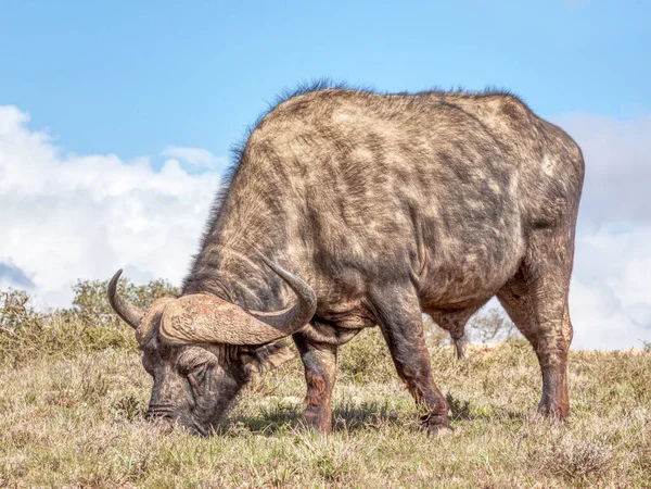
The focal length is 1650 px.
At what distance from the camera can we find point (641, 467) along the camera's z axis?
1077 centimetres

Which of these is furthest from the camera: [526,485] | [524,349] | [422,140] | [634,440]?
[524,349]

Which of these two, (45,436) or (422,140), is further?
(422,140)

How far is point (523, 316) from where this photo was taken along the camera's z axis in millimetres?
16531

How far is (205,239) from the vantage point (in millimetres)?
13711

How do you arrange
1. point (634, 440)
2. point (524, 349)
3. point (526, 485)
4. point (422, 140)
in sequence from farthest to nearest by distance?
point (524, 349), point (422, 140), point (634, 440), point (526, 485)

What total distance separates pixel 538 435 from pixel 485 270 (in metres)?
3.08

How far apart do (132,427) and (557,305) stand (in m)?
5.76

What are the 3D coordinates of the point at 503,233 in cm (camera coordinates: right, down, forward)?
(158, -10, 1460)

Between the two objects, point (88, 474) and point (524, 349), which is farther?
point (524, 349)

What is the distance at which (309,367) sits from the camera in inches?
547

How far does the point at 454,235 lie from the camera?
1393 cm

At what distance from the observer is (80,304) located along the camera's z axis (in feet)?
91.4

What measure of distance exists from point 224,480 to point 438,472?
1.53 m

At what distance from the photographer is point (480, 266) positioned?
14250 millimetres

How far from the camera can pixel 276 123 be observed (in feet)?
45.4

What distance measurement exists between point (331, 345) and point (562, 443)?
395 centimetres

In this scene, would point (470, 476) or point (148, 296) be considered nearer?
point (470, 476)

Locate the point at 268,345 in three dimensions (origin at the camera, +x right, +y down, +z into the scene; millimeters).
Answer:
(-444, 783, 12875)

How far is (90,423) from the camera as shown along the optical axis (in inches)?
541

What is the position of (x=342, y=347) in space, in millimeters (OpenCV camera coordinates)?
(233, 1419, 22844)

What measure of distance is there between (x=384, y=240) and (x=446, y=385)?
7798 millimetres

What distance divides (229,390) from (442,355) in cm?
1067
